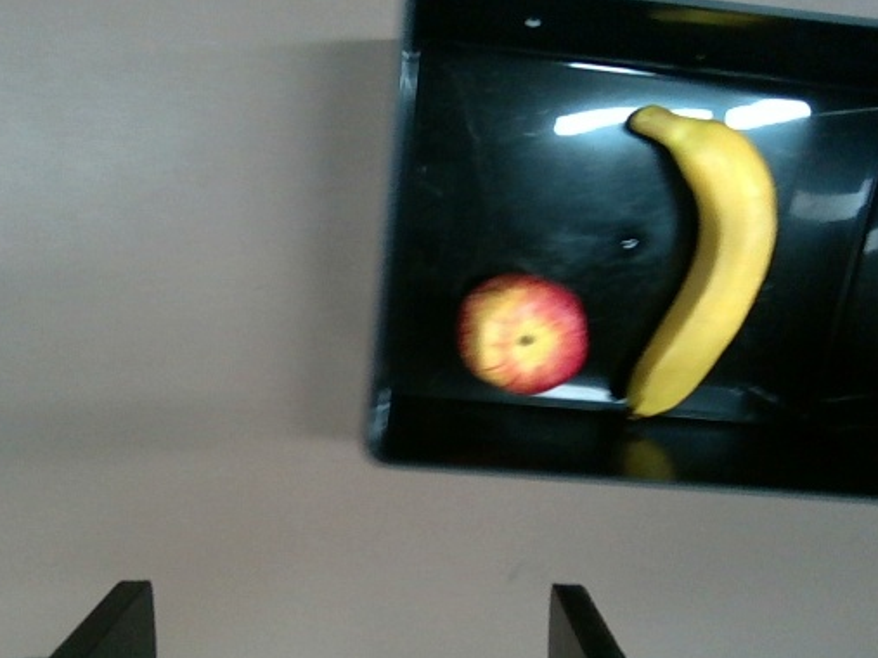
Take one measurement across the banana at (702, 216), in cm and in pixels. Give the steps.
Actual span ~ 15.4 cm
Endpoints: (701, 380), (703, 120)
Span in the image = sqrt((703 - 701)**2 + (380 - 120)**2) = 260 px
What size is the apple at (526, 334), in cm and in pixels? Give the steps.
Actual span ~ 7.4 cm
Endpoints: (458, 334), (587, 334)
Span in the image = 587 - 458 = 129 px
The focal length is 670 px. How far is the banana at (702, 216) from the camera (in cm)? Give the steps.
Distance from the camera = focal length * actual span / span in the image = 670 * 15.4 / 260 = 39.7 cm
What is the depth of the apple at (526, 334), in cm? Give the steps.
Distance from the camera = focal length * actual span / span in the image = 670 * 7.4 / 129 = 38.4 cm
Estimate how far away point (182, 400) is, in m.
0.450
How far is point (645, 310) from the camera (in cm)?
43.8
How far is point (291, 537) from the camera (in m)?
0.479
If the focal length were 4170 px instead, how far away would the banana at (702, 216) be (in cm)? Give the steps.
Distance from the camera = focal length * actual span / span in the image = 4170 * 15.4 / 260 = 247.0 cm
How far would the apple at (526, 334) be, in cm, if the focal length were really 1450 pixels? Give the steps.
Distance from the camera = focal length * actual span / span in the image = 1450 * 7.4 / 129 = 83.2 cm
